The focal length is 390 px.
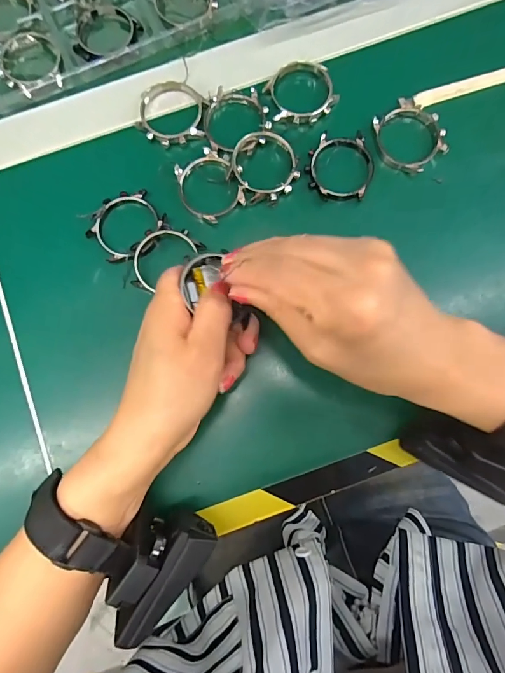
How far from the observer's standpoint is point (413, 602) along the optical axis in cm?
24.6

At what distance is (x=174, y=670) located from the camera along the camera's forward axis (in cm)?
24.1

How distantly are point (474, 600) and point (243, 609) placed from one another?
152 mm

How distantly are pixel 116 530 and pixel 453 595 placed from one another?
0.720 feet

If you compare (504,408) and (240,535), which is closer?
(504,408)

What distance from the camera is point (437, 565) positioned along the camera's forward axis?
27.3 cm

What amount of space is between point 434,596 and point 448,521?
203mm

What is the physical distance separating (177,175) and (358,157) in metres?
0.13

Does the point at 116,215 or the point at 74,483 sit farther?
the point at 116,215

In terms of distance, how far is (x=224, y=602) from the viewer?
0.28 metres

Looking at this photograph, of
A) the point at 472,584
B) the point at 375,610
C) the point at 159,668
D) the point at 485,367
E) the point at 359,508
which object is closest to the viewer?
the point at 485,367

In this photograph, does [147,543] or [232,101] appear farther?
[232,101]

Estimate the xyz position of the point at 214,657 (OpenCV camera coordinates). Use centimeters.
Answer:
(-2.4, 20.3, 24.7)

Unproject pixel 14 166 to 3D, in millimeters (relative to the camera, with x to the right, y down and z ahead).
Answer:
(-180, -128, 295)

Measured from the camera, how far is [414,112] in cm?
29.1

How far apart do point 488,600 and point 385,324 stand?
0.21 meters

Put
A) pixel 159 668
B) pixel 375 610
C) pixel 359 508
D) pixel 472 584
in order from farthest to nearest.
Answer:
pixel 359 508 > pixel 375 610 > pixel 472 584 > pixel 159 668

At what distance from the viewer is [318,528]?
0.39 metres

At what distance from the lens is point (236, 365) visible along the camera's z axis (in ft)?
0.77

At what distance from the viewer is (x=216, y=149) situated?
28.8 cm

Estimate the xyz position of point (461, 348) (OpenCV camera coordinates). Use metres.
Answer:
(0.106, 0.006, 0.198)

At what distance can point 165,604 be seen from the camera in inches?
8.53

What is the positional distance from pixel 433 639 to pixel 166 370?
8.41 inches
